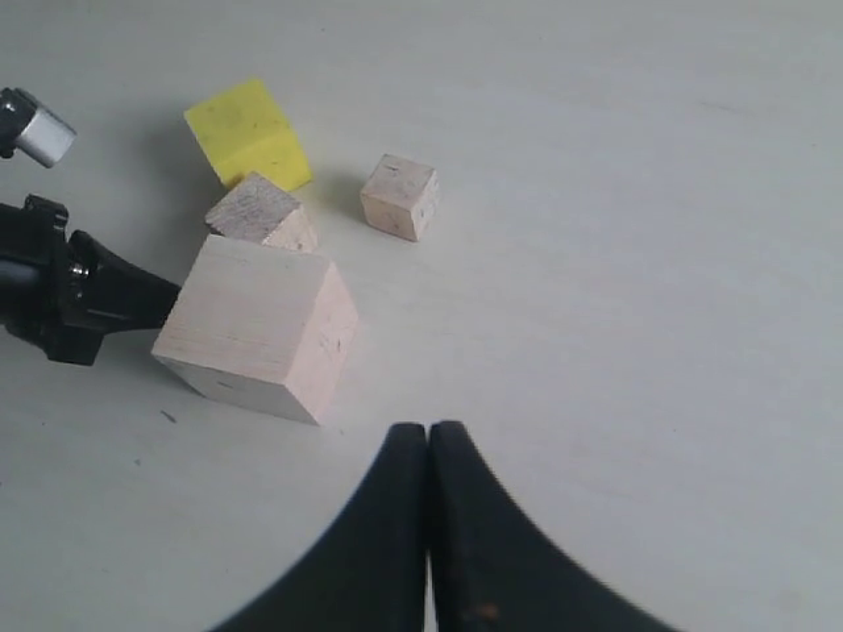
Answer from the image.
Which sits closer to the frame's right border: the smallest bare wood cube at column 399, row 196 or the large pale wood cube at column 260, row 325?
The smallest bare wood cube
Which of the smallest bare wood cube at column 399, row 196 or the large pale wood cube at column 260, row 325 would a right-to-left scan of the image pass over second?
The large pale wood cube
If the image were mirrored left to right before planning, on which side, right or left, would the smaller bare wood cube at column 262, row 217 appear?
Right
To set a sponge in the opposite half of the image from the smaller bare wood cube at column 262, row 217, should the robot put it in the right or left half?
Right
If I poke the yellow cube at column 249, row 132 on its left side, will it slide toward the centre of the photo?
Yes
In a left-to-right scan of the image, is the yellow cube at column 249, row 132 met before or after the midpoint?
Before
